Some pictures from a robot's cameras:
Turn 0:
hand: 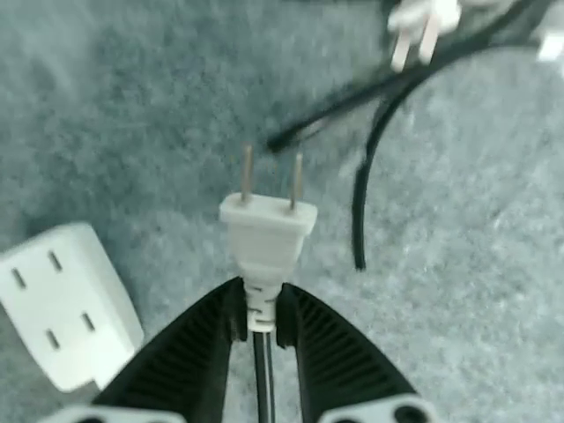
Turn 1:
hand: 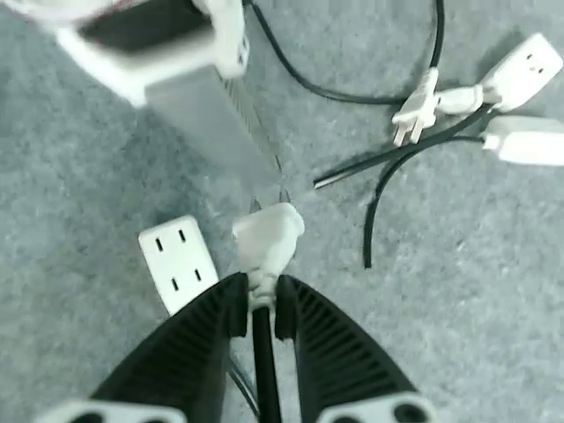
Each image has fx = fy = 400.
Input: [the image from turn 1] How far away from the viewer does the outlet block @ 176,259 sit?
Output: 20.0 centimeters
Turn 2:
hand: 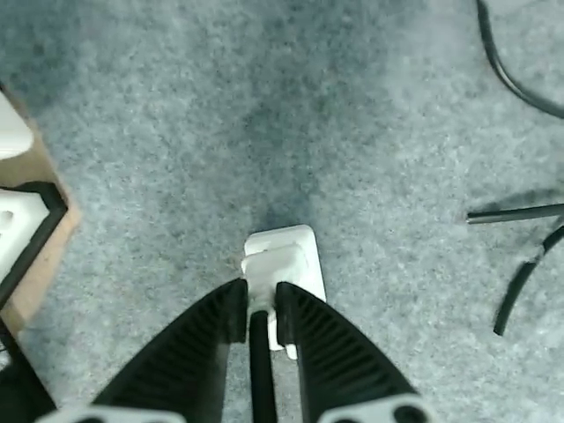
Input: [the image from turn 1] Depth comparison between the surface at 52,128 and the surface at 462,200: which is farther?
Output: the surface at 462,200
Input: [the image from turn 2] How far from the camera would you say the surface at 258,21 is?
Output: 15.0 centimeters
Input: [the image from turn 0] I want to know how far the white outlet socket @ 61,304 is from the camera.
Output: 12.7 centimeters
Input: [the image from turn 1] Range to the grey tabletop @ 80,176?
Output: 21.4 centimeters
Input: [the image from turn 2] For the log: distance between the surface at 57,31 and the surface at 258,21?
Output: 7.6 centimeters
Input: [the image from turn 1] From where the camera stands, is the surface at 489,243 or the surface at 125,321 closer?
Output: the surface at 125,321
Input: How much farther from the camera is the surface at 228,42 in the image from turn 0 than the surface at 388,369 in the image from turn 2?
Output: 6.0 centimeters
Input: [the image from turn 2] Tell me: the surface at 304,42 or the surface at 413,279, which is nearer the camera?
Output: the surface at 304,42
